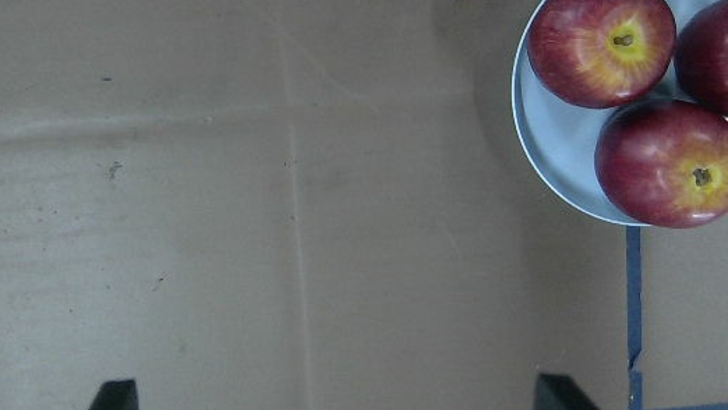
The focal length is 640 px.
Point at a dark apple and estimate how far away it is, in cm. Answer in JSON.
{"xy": [702, 46], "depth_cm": 38.2}
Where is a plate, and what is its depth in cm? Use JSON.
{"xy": [558, 131], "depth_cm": 42.2}
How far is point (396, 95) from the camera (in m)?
0.43
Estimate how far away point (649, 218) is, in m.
0.38
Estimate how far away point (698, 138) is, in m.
0.36
